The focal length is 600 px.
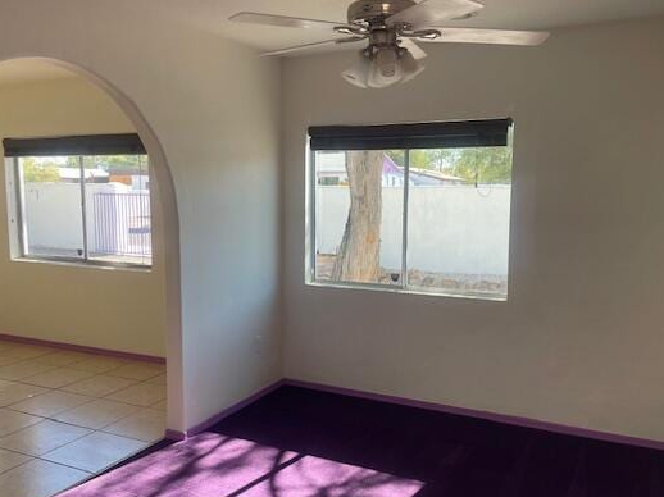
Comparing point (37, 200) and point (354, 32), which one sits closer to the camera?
point (354, 32)

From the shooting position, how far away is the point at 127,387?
4622mm

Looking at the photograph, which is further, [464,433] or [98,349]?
[98,349]

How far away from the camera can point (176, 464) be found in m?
3.34

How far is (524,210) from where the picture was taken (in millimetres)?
3834

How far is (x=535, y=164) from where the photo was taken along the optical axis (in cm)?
379

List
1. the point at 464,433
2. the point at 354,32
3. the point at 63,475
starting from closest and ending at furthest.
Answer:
the point at 354,32, the point at 63,475, the point at 464,433

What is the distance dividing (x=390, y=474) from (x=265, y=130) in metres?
2.51

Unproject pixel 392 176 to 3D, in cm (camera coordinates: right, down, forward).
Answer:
(43, -52, 431)

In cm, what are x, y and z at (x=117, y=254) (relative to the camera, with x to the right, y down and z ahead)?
(-197, 5, 546)

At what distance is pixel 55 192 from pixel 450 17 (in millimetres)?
4702

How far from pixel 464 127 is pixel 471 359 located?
5.07 ft

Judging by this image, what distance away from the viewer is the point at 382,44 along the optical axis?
226cm

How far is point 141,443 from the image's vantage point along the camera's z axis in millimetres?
3607

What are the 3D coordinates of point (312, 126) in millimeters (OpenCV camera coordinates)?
(-147, -901, 4441)

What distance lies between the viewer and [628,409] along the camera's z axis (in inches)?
144

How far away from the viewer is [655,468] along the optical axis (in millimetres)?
3335

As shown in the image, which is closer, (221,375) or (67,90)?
(221,375)

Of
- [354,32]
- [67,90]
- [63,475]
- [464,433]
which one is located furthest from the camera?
[67,90]

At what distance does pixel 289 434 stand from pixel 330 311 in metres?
1.05

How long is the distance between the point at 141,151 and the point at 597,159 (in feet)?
11.4

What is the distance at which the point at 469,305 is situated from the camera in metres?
4.03

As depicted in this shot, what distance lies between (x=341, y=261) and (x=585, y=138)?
1875 millimetres
